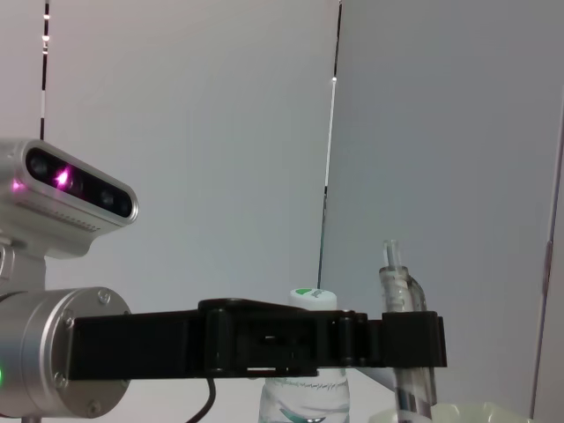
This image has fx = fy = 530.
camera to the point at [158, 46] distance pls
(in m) 0.691 m
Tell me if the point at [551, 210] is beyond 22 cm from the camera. yes
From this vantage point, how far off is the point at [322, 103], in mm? 805 mm
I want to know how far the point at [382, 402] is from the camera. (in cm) 62.0 cm
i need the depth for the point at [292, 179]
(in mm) 801 mm
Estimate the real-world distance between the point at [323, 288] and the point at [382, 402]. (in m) 0.241 m
